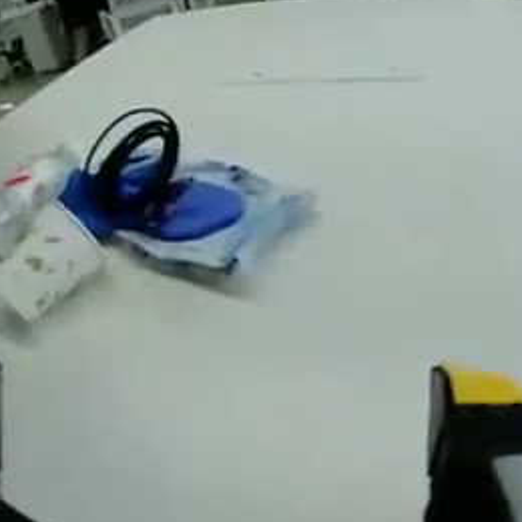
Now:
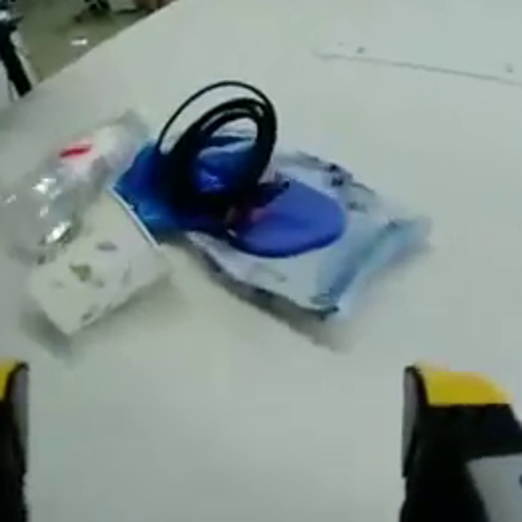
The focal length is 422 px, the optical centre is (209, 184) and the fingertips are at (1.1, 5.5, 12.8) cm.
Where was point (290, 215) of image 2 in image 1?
[197, 207]
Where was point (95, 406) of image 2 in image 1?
[56, 375]
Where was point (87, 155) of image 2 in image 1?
[29, 182]
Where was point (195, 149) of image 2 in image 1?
[118, 168]
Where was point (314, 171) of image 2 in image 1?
[218, 173]
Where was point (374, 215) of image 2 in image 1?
[268, 197]
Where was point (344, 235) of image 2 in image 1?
[244, 216]
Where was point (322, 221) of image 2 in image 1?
[225, 207]
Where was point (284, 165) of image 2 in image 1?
[193, 172]
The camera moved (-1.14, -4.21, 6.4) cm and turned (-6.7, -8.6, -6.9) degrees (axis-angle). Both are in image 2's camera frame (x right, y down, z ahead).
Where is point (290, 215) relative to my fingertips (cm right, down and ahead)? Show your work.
Match in image 1: (197, 207)
Lens distortion: small
With the camera's turn undone = (197, 207) rotated by (6.7, 8.6, 6.9) degrees = (261, 160)
Parallax in y = 160 - 215 = -55 px
Pixels from centre = 160 - 184 = -24 px
Depth = (focal length · move down - pixels from centre · move ahead) / parallax = (422 · (-4.21) - (-24) · 6.4) / (-55) = (-1776.62 - (-153.6)) / (-55) = -1623.02 / (-55) = 29.5 cm
Right of the camera ≈ 5.8 cm
Down from the camera ≈ 2.3 cm
Offset = (right, down, depth) - fingertips = (5.8, 2.3, 29.5) - (1.1, 5.5, 12.8) = (4.7, -3.2, 16.7) cm
Between the fingers? no
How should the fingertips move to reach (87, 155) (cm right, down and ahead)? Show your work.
Match in image 1: (29, 182)
Lens distortion: large, but it has little effect on this depth
With the camera's turn undone = (29, 182) rotated by (6.7, 8.6, 6.9) degrees = (103, 117)
Parallax in y = 117 - 155 = -38 px
Pixels from centre = 117 - 184 = -67 px
Depth = (focal length · move down - pixels from centre · move ahead) / parallax = (422 · (-4.21) - (-67) · 6.4) / (-38) = (-1776.62 - (-428.8)) / (-38) = -1347.82 / (-38) = 35.5 cm
Right of the camera ≈ -10.6 cm
Down from the camera ≈ -2.5 cm
Offset = (right, down, depth) - fingertips = (-10.6, -2.5, 35.5) - (1.1, 5.5, 12.8) = (-11.7, -8.0, 22.7) cm
Between the fingers? no
